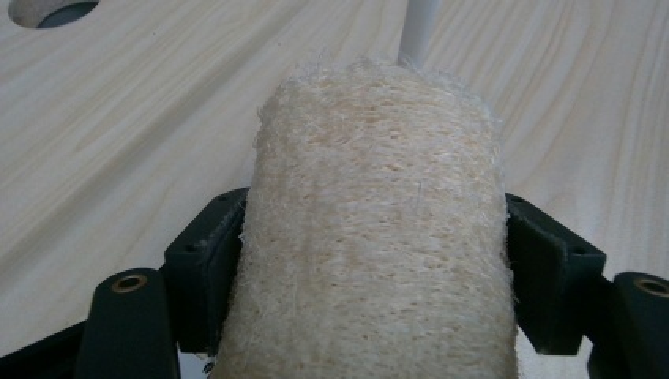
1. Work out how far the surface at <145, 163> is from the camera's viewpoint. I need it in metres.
Roughly 0.145m.
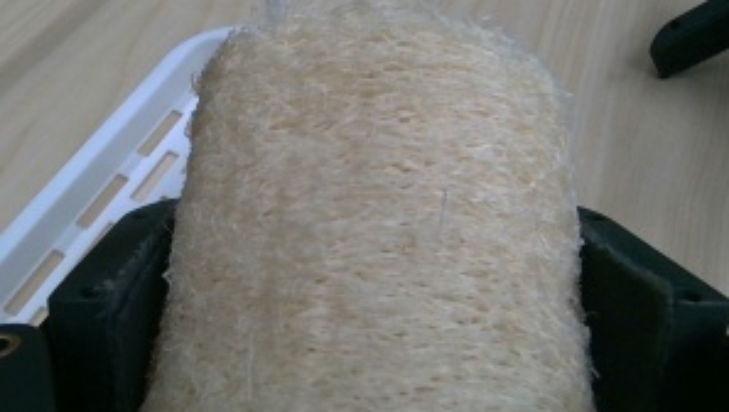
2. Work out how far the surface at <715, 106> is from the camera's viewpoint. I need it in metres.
Roughly 0.223m.
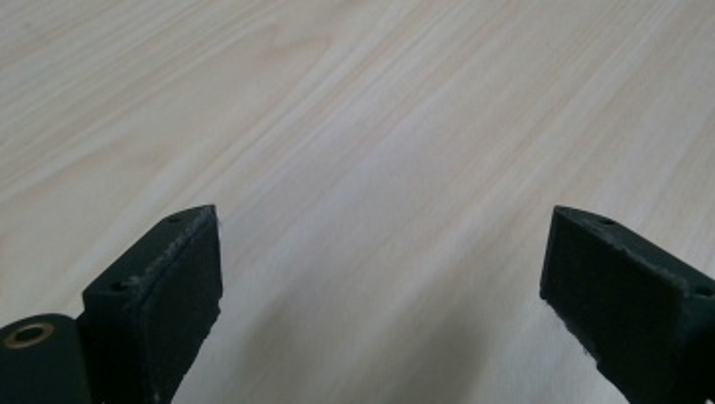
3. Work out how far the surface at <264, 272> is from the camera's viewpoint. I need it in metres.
Roughly 0.128m.
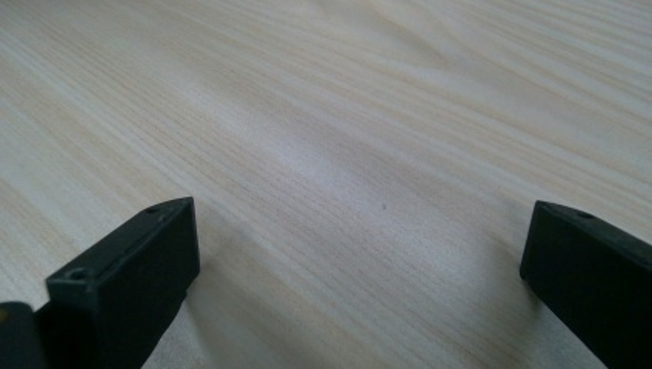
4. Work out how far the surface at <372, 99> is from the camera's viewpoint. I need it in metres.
Roughly 0.126m.
